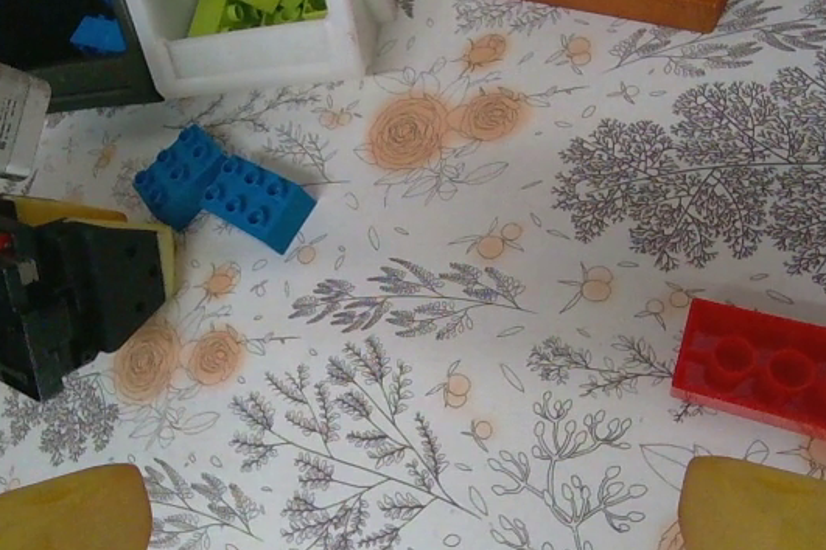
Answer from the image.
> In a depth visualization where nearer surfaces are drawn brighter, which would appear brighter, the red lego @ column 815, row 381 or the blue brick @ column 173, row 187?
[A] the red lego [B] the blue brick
A
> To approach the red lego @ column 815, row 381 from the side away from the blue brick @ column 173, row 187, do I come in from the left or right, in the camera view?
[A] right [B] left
A
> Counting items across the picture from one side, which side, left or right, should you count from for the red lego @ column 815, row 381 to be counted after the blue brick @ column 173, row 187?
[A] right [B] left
B
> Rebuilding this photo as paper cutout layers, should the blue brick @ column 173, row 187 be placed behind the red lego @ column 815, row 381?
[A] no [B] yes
B
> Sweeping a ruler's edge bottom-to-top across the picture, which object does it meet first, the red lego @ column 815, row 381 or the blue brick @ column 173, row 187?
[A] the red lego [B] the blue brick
A
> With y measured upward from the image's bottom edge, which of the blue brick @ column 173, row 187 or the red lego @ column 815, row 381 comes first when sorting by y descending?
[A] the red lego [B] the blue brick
B
